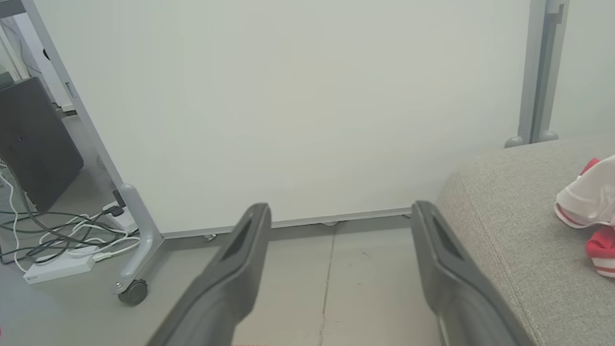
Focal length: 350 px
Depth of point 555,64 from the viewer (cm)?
Roughly 66.7 centimeters
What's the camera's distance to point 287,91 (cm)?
Roughly 75.3 centimeters
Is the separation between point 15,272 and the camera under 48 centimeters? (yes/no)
No
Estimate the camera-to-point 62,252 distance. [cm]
Roughly 110.5 centimeters
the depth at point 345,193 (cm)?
Roughly 86.5 centimeters
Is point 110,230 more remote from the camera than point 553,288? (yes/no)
Yes
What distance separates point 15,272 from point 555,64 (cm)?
Roughly 156.2 centimeters
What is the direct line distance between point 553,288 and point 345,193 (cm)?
Roughly 60.4 centimeters
